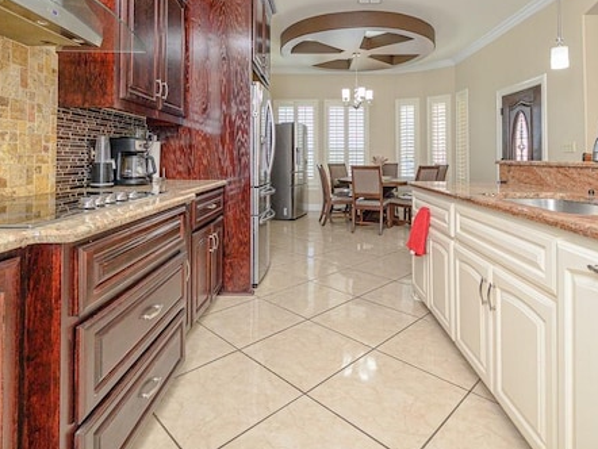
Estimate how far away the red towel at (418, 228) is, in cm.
229.1
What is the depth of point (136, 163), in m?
2.264
